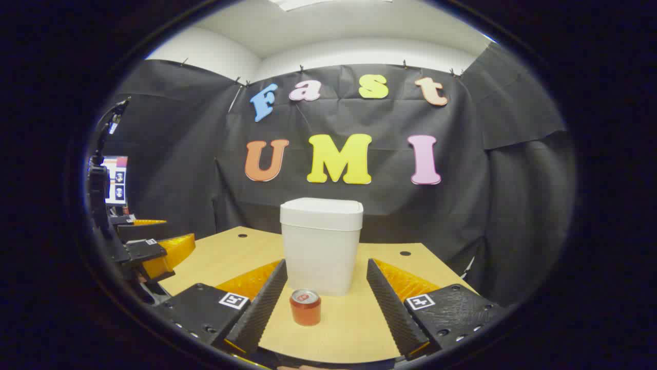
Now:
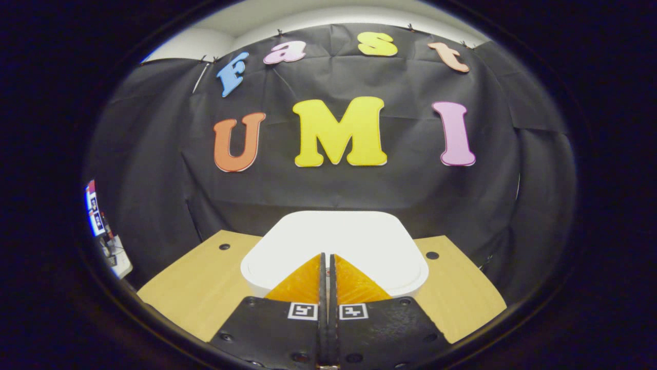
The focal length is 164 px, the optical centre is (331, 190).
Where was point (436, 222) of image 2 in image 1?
[412, 229]
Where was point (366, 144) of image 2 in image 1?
[357, 169]
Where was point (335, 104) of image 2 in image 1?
[338, 139]
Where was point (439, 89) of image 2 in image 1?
[417, 124]
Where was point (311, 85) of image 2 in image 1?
[323, 123]
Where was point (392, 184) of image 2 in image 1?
[374, 197]
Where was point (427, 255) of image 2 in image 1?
[400, 253]
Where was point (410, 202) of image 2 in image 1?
[388, 211]
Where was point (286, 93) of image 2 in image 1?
[304, 127]
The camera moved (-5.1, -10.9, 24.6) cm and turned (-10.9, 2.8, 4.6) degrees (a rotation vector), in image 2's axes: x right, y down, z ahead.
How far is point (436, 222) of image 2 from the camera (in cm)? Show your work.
In image 1: (412, 229)
Lens distortion: too large to triangulate
Estimated depth: about 59.8 cm
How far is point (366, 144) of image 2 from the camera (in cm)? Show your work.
In image 1: (357, 169)
Lens distortion: too large to triangulate
Estimated depth: about 58.0 cm
